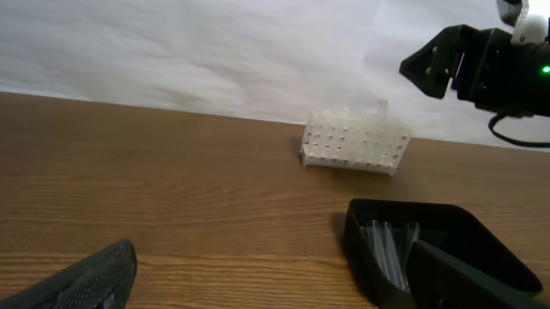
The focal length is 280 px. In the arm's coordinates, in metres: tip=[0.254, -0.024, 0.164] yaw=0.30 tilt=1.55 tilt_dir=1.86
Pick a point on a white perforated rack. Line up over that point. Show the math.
White perforated rack: at (356, 141)
Spot straight below the gripper: below the image
Offset right in the image ≈ 0.150 m
Offset up in the image ≈ 0.385 m
Image right, in the arm's axes = (cos(yaw), sin(yaw)) = (cos(0.30), sin(0.30)) = (0.955, 0.296)
Image up, in the arm's axes = (-sin(yaw), cos(yaw)) = (-0.296, 0.955)
Move = offset right × image right + offset up × image up = 0.150 × (0.955, 0.296) + 0.385 × (-0.296, 0.955) = (0.029, 0.412) m
New position = tip + move = (0.254, -0.024) + (0.029, 0.412) = (0.283, 0.388) m
Distance to move = √(0.029² + 0.412²) = 0.413 m
Already lined up (within 0.02 m)? 0.413 ≥ 0.02, so no
